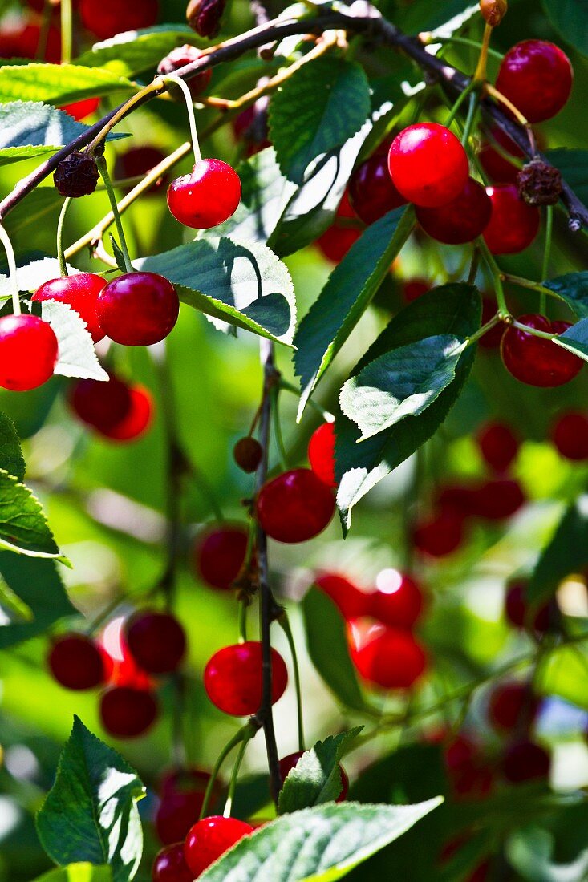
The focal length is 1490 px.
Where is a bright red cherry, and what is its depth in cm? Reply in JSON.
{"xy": [538, 354], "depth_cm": 30.6}
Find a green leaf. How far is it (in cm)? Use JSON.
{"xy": [347, 298], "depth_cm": 31.4}
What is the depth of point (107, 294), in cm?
28.1
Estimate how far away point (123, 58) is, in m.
0.35
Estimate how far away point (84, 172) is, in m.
0.28
